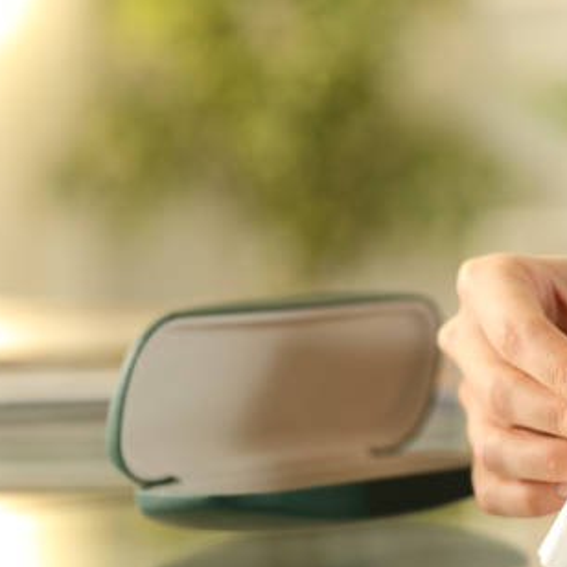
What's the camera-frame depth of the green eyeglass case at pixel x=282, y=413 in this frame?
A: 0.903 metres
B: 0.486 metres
A: 0.903 metres
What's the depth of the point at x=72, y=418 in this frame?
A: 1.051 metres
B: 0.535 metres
A: 1.051 metres
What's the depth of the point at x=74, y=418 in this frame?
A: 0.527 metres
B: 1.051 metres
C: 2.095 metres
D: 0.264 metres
B: 1.051 metres
